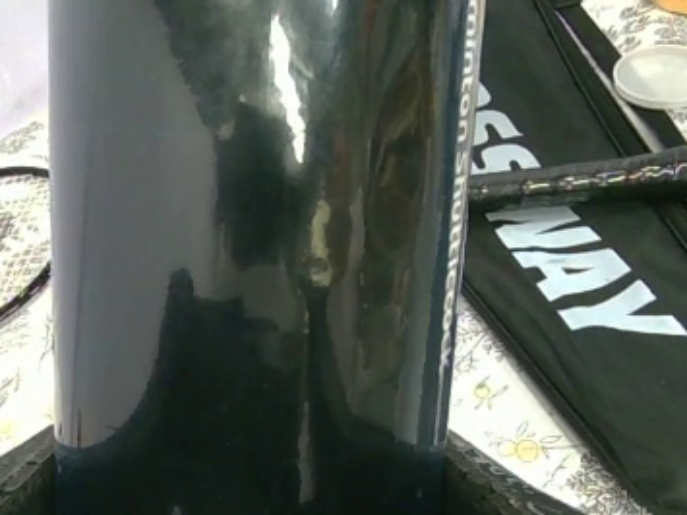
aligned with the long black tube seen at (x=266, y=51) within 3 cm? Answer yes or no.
no
